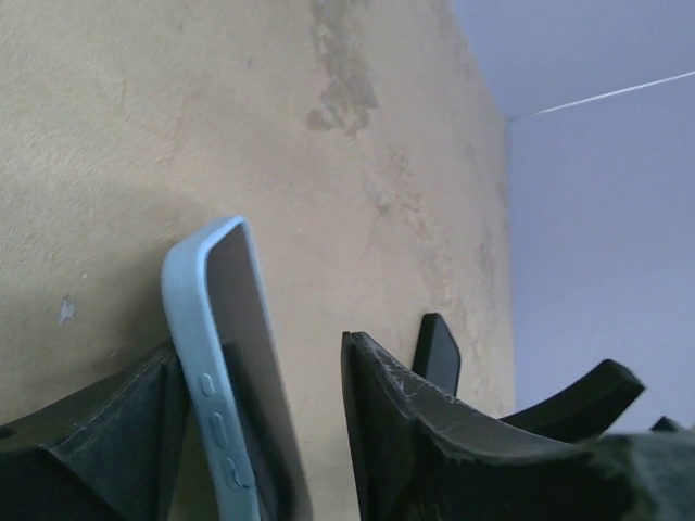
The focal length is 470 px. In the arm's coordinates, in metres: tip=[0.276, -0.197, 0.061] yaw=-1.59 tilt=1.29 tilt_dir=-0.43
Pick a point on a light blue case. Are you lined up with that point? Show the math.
Light blue case: pixel (186, 290)
Spot straight below the gripper: (254, 344)
Error right in the image ~ -0.037 m
Error up in the image ~ 0.011 m
Image right, in the arm's axes = (cos(yaw), sin(yaw)) = (cos(-1.59), sin(-1.59)) = (-0.019, -1.000)
Image up, in the arm's axes = (-sin(yaw), cos(yaw)) = (1.000, -0.019)
Move = error right * image right + error up * image up = -0.037 * (-0.019, -1.000) + 0.011 * (1.000, -0.019) = (0.012, 0.037) m
New position = tip + move = (0.276, -0.197) + (0.012, 0.037) = (0.288, -0.160) m
Distance to move = sqrt(0.012**2 + 0.037**2) = 0.039 m
Lined up (within 0.02 m)? 0.039 >= 0.02, so no
